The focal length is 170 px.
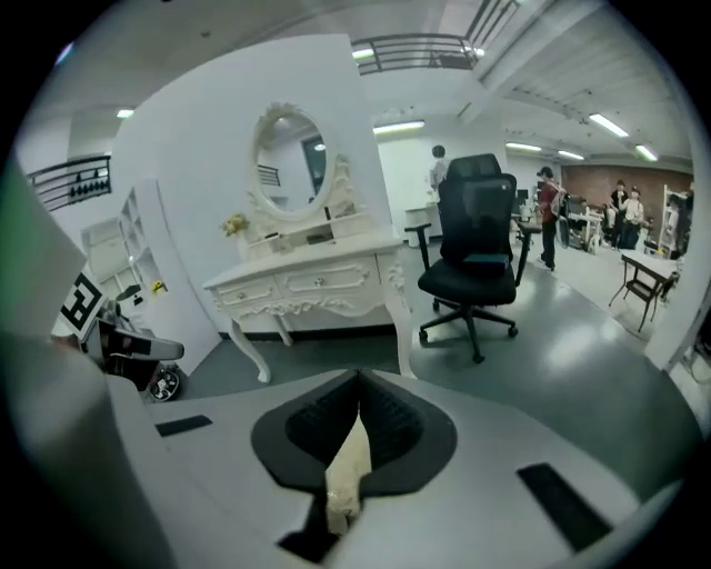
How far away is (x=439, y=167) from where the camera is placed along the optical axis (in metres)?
2.724

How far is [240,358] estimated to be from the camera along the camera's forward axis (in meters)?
1.331

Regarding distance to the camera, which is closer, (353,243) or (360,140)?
(353,243)

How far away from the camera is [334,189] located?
2.721 feet

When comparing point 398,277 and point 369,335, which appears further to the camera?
point 369,335

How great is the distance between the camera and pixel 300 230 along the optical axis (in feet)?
2.749

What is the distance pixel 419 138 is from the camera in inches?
103.30

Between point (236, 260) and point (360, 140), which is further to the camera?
point (236, 260)

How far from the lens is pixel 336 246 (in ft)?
2.103

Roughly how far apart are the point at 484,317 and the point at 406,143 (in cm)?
350.5

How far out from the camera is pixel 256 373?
3.708 ft

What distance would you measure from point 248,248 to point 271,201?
33.1 centimetres

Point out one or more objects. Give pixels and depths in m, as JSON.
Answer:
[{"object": "black office chair", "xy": [478, 240], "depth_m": 0.991}]

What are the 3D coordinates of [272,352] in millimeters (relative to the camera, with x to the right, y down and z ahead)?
(-757, 588, 1335)

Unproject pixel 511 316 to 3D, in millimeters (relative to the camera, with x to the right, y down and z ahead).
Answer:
(1175, 231, 1021)

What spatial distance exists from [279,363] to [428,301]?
141.3 cm

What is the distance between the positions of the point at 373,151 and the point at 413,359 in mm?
1239

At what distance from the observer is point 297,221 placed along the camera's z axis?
0.918m
